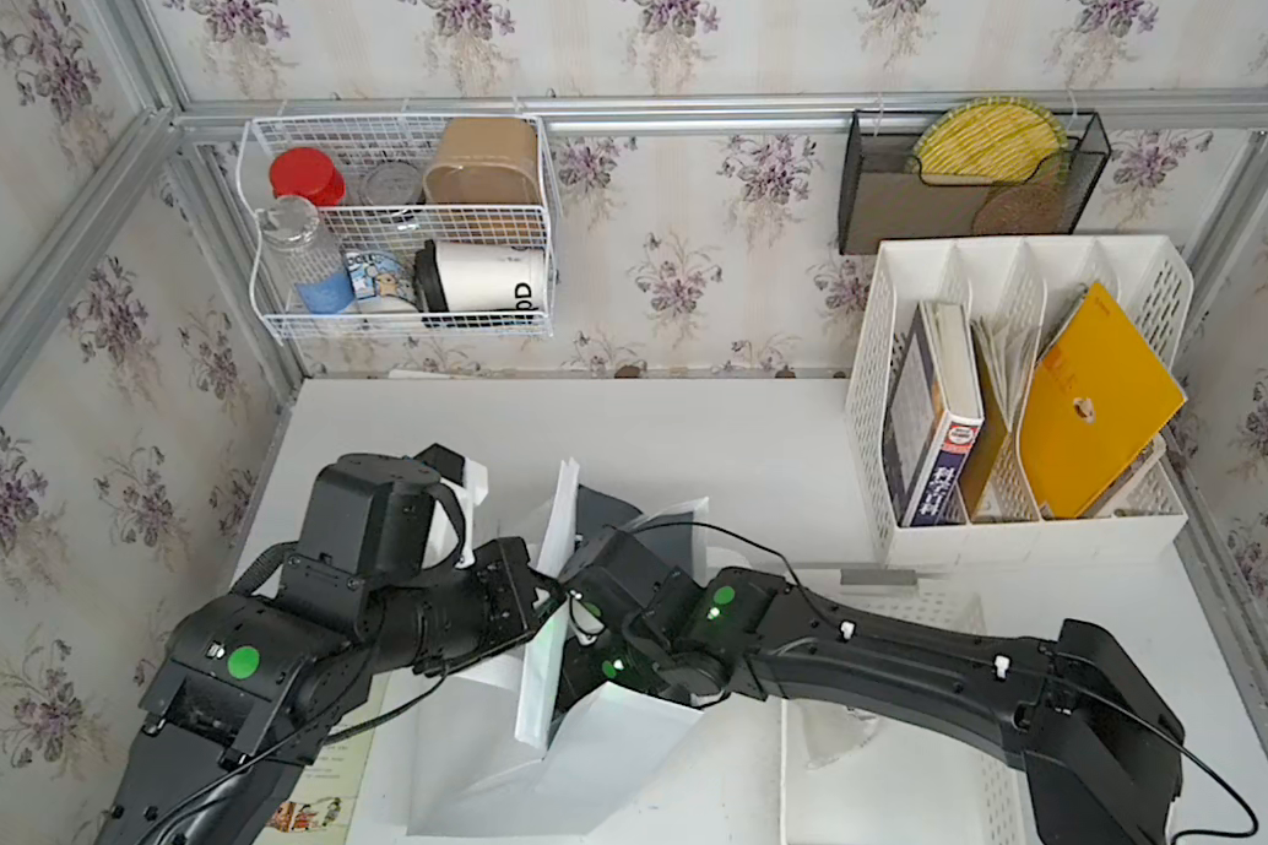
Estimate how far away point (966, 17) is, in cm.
91.9
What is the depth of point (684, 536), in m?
0.841
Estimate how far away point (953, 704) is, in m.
0.506
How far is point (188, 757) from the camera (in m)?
0.409
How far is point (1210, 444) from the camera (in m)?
1.154
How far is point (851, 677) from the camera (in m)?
0.546
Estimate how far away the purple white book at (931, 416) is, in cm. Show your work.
Actual size ≈ 24.2 cm
Edge pixels: (931, 302), (931, 530)
Size in pixels = 530 - 302 = 228 px
Focal length ≈ 900 px
Depth = focal length * actual size / size in pixels = 900 * 24.2 / 228 = 95.5 cm
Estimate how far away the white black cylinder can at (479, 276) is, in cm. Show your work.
Actual size ≈ 13.7 cm
Edge pixels: (412, 276), (546, 276)
Size in pixels = 546 - 412 = 134 px
Depth = focal length * actual size / size in pixels = 900 * 13.7 / 134 = 92.0 cm
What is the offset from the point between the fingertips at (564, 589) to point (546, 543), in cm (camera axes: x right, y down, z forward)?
-1.5, -3.3, 0.5
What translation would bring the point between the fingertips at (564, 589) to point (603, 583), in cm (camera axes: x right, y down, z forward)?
3.3, -0.9, -3.4
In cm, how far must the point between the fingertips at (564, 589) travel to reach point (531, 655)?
6.7
